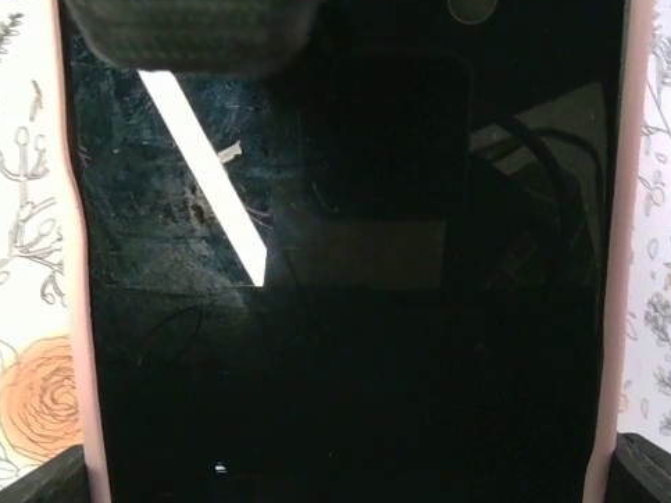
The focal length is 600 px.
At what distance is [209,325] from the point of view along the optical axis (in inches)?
3.02

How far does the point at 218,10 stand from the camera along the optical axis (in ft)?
0.148

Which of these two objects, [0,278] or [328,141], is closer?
[328,141]

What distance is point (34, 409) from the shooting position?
174mm

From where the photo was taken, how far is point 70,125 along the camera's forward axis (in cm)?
7.3

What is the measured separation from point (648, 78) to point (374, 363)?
0.253 metres

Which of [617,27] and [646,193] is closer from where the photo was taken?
[617,27]

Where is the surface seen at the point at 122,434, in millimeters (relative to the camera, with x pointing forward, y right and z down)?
(80, -29, 25)

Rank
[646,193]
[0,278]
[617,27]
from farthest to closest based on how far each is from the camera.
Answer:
[646,193], [0,278], [617,27]

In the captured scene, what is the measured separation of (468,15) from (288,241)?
34mm

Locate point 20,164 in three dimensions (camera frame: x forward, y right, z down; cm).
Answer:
(17.6, -9.3, -2.6)

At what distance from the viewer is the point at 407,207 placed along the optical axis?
0.074 metres

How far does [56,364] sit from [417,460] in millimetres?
136

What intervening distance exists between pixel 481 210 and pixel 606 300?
0.021m

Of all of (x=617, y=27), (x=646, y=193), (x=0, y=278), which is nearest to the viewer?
(x=617, y=27)

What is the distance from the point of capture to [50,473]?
3.00 inches

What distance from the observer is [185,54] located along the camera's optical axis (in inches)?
1.86

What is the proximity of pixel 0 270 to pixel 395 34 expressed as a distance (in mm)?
150

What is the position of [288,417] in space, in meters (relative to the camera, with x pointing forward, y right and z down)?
(0.079, -0.006, 0.022)

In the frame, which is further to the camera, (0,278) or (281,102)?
(0,278)

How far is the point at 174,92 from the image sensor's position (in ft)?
0.237

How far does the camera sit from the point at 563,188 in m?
0.073

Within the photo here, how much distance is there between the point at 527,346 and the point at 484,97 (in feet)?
0.105
